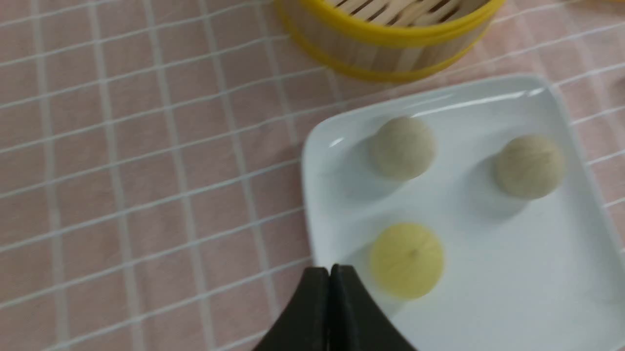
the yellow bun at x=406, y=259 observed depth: 0.304 metres
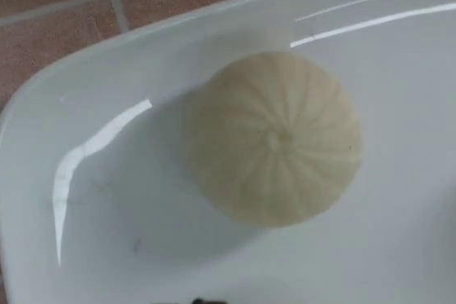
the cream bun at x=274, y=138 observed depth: 0.192 metres
